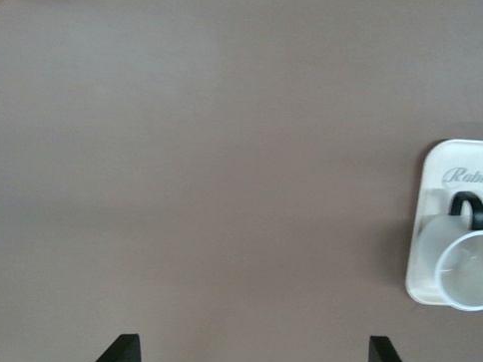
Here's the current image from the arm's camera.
<question>Gripper's leading side when heading for the black handle, camera view: right or left?</question>
<answer>Right</answer>
<question>If a grasp were aimed at the exact centre of this view, on which side of the gripper would the black handle be, right or left?</question>
<answer>Right</answer>
<question>Is the cup lost if only the right half of the frame is kept?</question>
<answer>No</answer>
<question>Which thirds line could the cup reach without crossing the centre of the frame: right or left?</question>
<answer>Right</answer>
